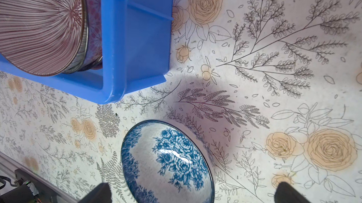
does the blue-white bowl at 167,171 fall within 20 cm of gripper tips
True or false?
True.
